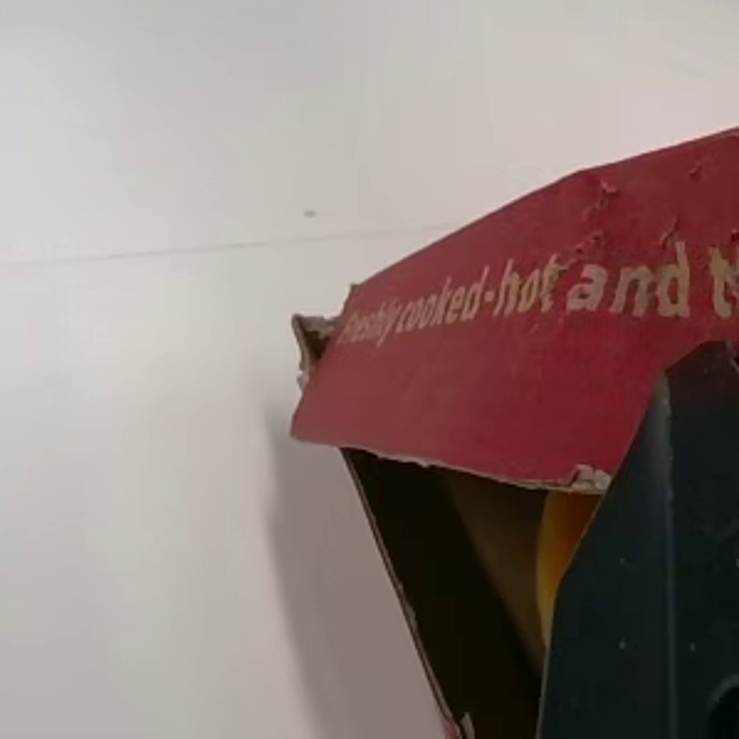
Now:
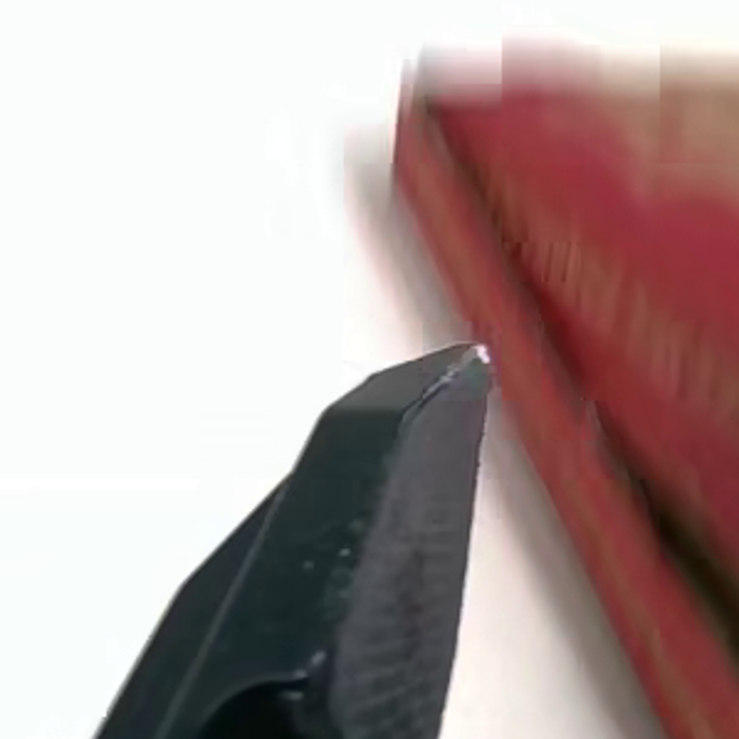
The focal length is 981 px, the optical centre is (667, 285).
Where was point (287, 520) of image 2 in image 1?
on the gripper
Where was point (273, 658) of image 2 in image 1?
on the gripper
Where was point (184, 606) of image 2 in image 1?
on the gripper
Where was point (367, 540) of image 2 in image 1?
on the gripper
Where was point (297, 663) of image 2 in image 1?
on the gripper
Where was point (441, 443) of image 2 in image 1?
on the gripper
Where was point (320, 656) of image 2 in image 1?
on the gripper
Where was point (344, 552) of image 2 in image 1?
on the gripper
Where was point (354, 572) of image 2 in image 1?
on the gripper
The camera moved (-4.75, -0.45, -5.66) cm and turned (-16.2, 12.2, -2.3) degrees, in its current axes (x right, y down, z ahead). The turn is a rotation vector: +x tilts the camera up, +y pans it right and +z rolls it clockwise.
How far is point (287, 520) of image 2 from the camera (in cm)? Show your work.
Same point in image 1: it moves with the camera, so can't triangulate
Estimated depth ≈ 6.7 cm
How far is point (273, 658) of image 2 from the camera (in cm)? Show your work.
Same point in image 1: it moves with the camera, so can't triangulate
Estimated depth ≈ 5.8 cm
